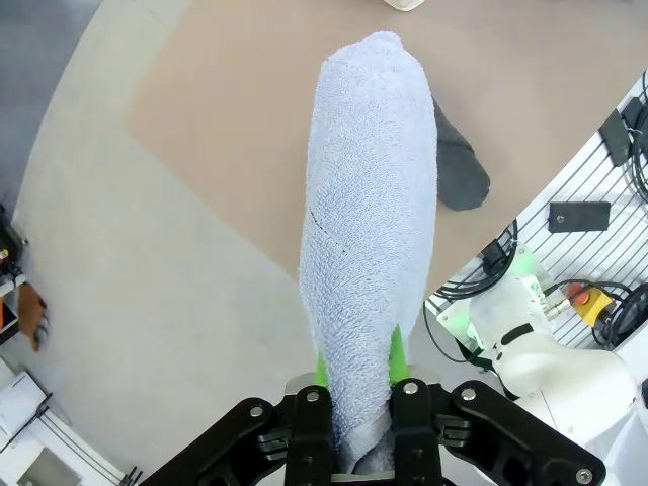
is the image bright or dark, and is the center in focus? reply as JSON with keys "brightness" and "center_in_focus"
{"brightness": "bright", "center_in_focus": true}
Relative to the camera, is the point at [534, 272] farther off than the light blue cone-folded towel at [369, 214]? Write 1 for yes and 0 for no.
1
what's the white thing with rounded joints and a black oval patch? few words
a white robot arm
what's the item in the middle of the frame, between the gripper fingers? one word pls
Towel
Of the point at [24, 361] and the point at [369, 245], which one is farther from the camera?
the point at [24, 361]
